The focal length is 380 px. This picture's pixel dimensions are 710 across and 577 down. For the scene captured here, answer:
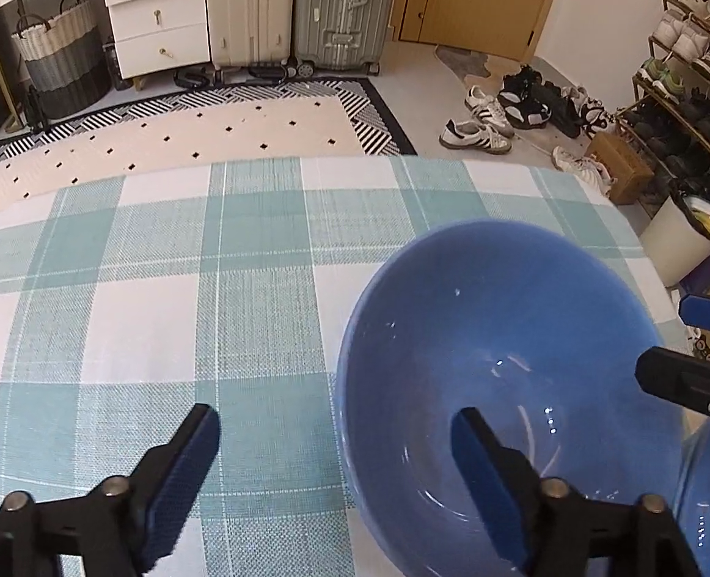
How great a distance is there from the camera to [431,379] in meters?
0.228

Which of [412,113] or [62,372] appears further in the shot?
[412,113]

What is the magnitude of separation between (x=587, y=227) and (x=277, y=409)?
0.393 m

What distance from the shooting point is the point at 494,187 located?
1.259 feet

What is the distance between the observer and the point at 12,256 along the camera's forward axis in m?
0.258

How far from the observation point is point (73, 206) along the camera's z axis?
301 millimetres

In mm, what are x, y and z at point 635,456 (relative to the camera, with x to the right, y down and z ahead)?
(176, 99, 164)

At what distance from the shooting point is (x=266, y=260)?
29.6 centimetres

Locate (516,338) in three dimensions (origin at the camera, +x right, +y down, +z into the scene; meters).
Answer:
(0.114, 0.034, 0.243)

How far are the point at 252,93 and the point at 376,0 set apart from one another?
2.333ft

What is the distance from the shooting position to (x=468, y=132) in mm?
1349

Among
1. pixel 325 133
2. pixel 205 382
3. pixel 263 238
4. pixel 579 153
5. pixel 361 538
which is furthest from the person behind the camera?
pixel 579 153

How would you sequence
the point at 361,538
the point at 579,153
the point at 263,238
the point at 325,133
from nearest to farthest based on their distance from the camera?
the point at 361,538 < the point at 263,238 < the point at 325,133 < the point at 579,153

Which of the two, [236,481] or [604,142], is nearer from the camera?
[236,481]

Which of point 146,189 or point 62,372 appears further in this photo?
point 146,189

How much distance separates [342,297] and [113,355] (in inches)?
7.17

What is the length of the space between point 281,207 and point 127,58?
5.387 ft

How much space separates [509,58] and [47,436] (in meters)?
3.086

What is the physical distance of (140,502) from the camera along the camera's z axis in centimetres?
6.1

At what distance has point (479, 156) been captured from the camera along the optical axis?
1.373m

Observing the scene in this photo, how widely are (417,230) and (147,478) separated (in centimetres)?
30.1

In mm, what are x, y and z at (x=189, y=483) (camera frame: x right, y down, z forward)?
(-43, 51, 82)

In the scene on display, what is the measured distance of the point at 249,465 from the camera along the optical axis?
0.210 metres
